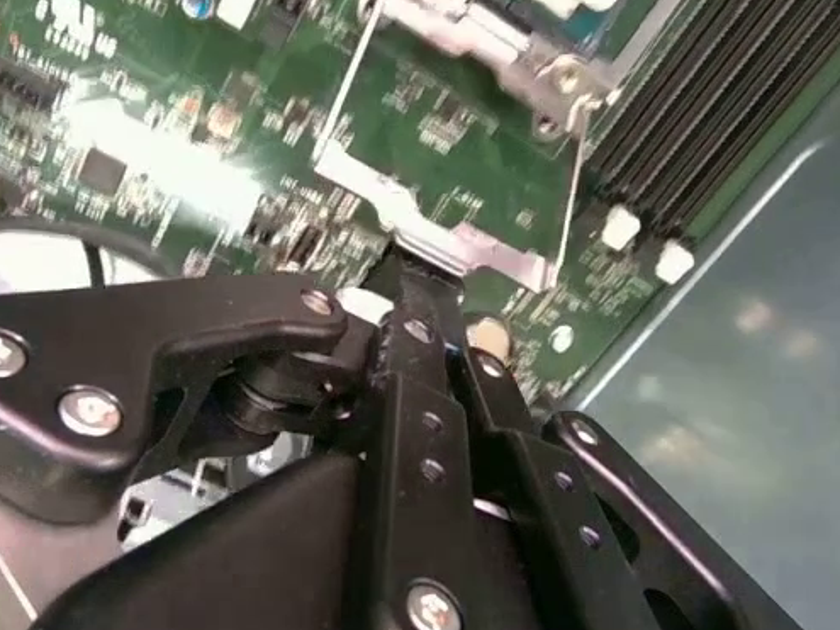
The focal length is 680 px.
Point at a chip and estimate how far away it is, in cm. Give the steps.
Pixel: (102, 172)
Edges: (82, 163), (122, 182)
Size in the image = √((122 - 82)² + (182 - 163)²) = 44 px
Real size ≈ 1.2 cm
Depth = focal length × real size / size in the image = 680 × 1.2 / 44 = 18.5 cm
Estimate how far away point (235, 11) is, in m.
0.153
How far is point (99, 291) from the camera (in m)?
0.087
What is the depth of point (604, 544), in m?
0.086
